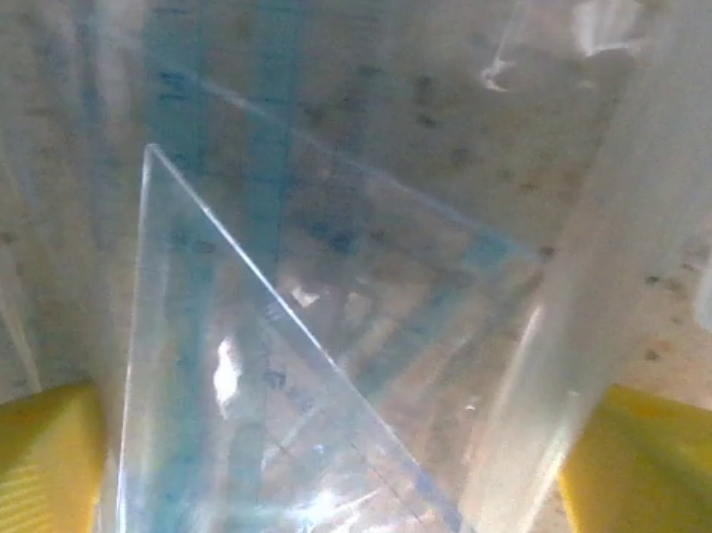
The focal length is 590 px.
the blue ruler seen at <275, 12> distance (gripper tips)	2.5 inches
